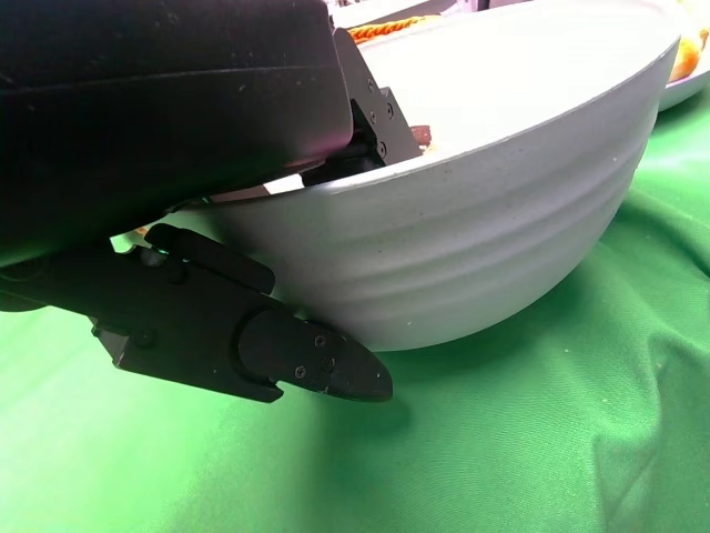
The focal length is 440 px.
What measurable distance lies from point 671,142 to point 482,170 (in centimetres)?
21.7

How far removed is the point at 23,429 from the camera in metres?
0.207

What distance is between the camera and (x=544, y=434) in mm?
134

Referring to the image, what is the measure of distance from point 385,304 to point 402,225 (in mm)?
35

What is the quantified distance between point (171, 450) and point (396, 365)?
3.76 inches

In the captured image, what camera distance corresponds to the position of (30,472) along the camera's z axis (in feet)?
0.603

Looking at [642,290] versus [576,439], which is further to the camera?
[642,290]

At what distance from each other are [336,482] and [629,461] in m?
0.088

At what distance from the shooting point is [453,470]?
134mm

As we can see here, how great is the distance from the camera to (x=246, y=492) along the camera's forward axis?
0.486ft

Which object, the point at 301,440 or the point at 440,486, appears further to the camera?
the point at 301,440

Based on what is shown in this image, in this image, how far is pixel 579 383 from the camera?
0.473 ft

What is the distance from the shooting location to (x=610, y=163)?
0.352 ft

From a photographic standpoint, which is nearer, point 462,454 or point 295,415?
point 462,454

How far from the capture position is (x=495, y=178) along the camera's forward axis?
0.097 m

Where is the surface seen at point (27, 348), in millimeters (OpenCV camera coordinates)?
(-208, 50, 268)

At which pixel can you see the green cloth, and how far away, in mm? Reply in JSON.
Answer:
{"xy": [534, 443], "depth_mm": 133}

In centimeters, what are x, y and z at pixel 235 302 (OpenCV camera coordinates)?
(-3.0, 0.8, 10.2)
